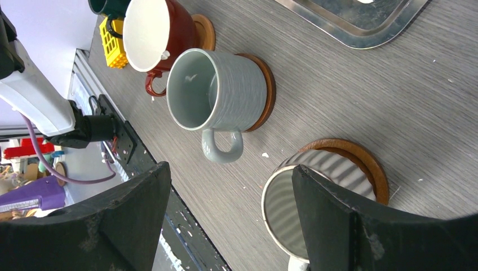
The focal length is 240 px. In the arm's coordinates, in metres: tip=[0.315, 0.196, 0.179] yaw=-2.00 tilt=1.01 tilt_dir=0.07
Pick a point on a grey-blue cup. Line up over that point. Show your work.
Grey-blue cup: at (231, 112)
Where the gripper would land: (303, 153)
Error right in the picture ~ -0.076 m
Error up in the picture ~ 0.042 m
Picture right, in the arm's axes = (cos(yaw), sin(yaw)) = (cos(-2.00), sin(-2.00)) = (-0.416, -0.909)
Picture up, in the arm's axes = (-sin(yaw), cos(yaw)) = (0.909, -0.416)
Move = error right * picture right + error up * picture up = -0.076 * (-0.416, -0.909) + 0.042 * (0.909, -0.416) = (0.070, 0.052) m
Goal = tip + move = (0.315, 0.196) + (0.070, 0.052) = (0.385, 0.248) m
Distance to move = sqrt(0.070**2 + 0.052**2) = 0.087 m
Lined up already (within 0.02 m)? 0.087 >= 0.02, so no
